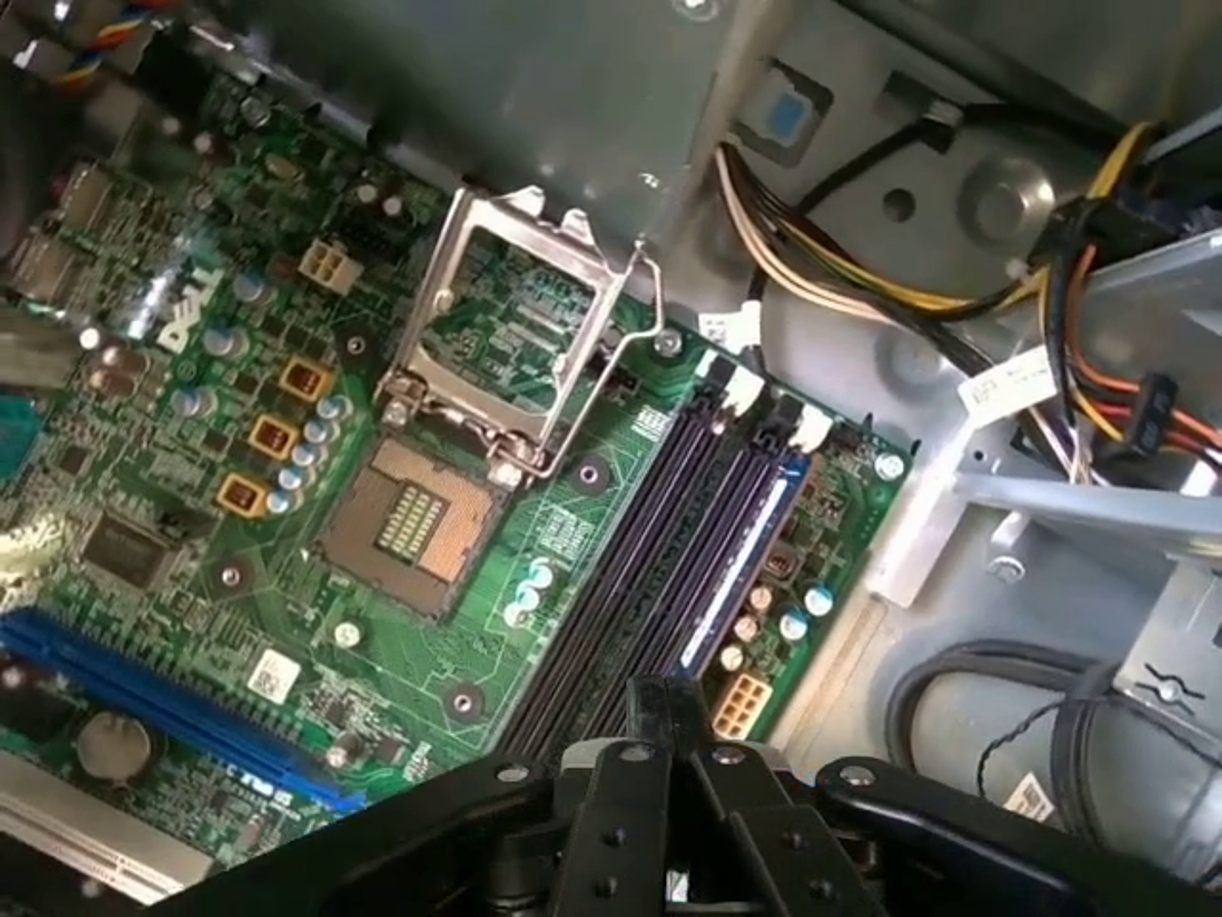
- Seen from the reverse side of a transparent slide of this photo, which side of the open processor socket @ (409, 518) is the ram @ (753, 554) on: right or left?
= left
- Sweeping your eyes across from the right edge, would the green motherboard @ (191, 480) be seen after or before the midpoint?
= after
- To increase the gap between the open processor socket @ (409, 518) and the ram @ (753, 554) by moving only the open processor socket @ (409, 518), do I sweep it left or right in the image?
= left
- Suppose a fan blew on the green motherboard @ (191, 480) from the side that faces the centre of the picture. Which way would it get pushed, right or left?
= left
